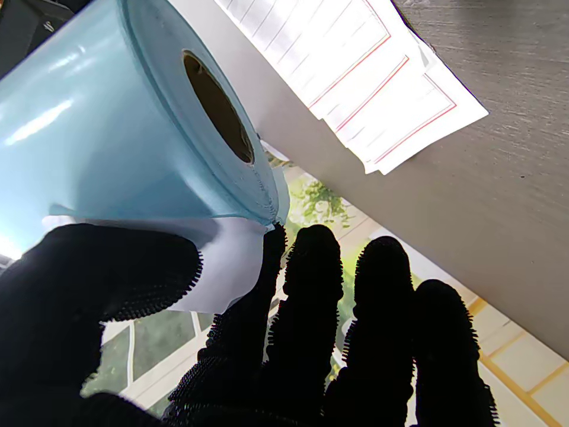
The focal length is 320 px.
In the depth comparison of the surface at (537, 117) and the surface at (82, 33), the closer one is the surface at (82, 33).
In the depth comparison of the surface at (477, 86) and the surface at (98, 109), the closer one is the surface at (98, 109).
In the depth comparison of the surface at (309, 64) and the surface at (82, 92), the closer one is the surface at (82, 92).
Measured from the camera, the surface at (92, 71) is seventy-two millimetres away.
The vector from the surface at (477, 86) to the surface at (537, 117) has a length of thirty-seven millimetres.
